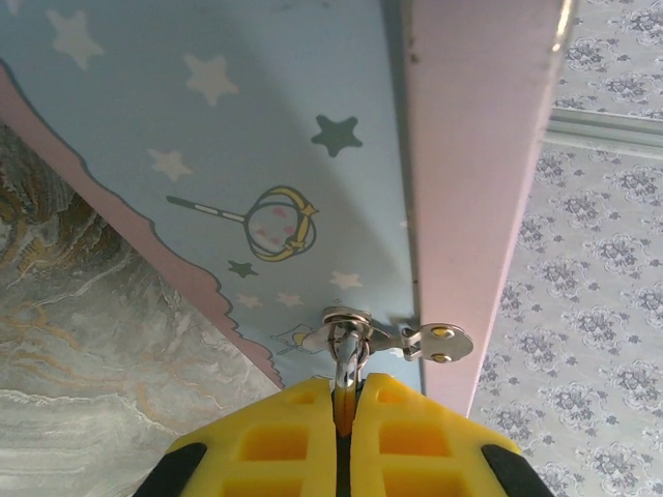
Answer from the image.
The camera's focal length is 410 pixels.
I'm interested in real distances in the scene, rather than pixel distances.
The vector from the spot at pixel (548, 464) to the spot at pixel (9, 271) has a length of 0.664 m.
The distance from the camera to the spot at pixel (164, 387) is 0.167 m.
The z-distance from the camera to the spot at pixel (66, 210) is 0.113 m.
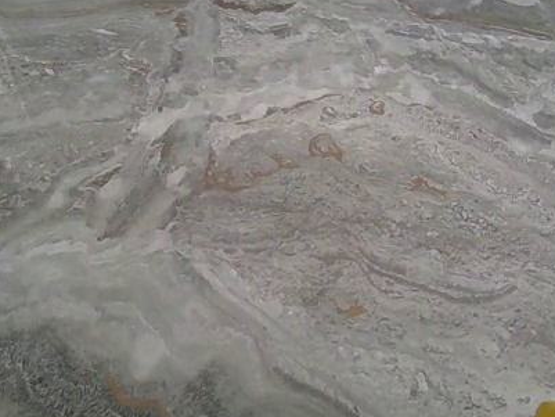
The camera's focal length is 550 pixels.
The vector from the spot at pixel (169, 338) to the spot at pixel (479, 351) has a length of 0.096 m.
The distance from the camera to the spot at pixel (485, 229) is 0.199 m.
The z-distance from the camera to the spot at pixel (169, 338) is 0.169 m.
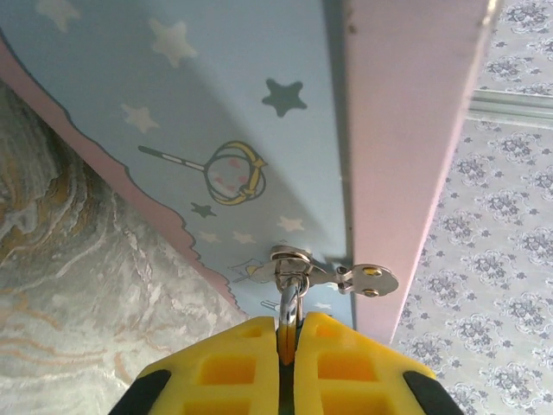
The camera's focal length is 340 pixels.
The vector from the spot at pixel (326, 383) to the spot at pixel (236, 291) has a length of 0.070 m.
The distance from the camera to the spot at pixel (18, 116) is 0.086 m.
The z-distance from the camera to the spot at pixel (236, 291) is 0.125 m.
